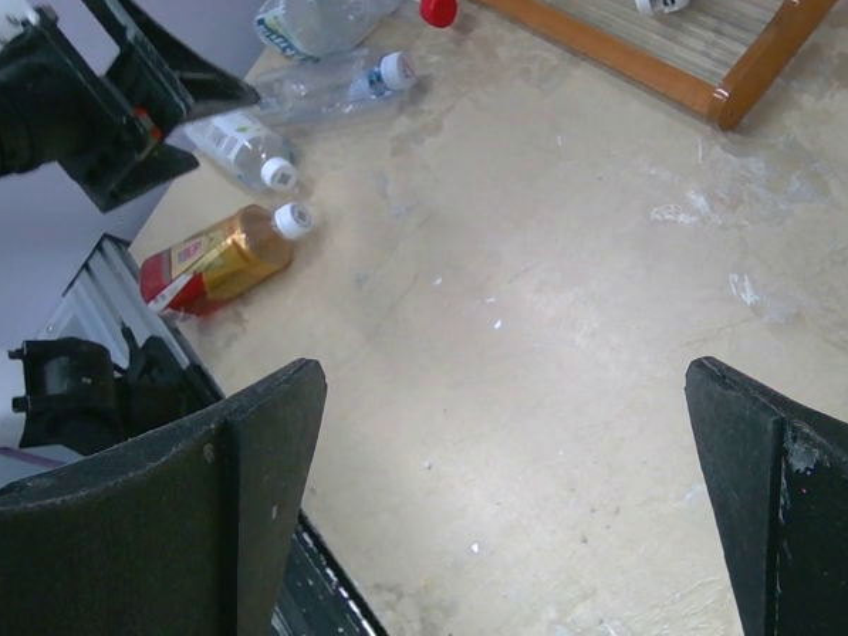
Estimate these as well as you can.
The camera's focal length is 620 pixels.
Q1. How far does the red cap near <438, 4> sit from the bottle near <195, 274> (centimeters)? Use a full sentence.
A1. The distance separating the bottle near <195, 274> and the red cap near <438, 4> is roughly 33.2cm.

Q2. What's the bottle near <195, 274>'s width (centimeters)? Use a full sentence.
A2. The estimated width of the bottle near <195, 274> is 6.6cm.

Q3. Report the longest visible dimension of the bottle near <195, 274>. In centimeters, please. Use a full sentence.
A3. At full length, the bottle near <195, 274> measures close to 18.3cm.

